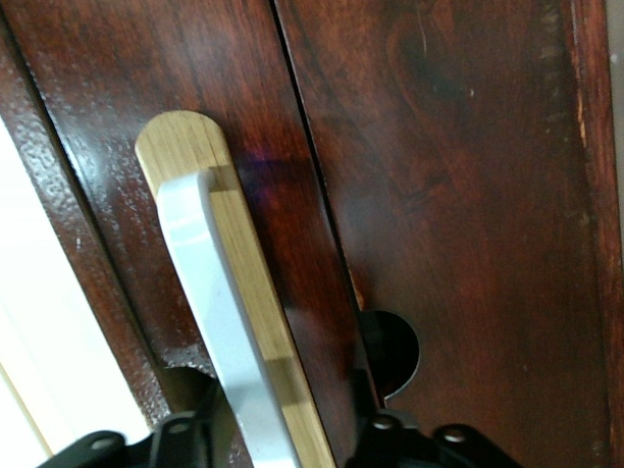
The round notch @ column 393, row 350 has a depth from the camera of 159 millimetres.
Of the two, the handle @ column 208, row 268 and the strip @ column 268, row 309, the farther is the strip.
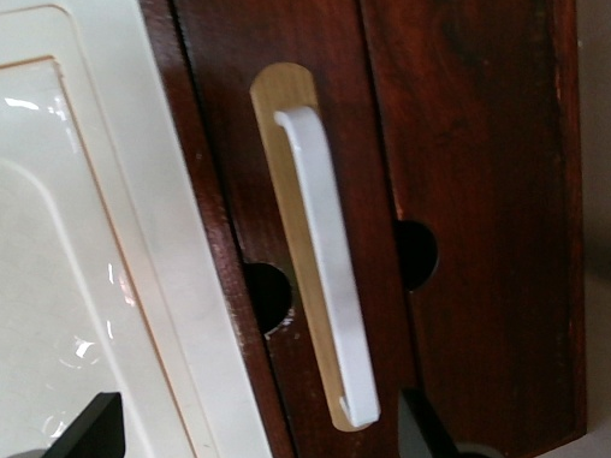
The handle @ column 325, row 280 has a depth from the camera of 208 millimetres.
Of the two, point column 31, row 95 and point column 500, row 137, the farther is point column 500, row 137.
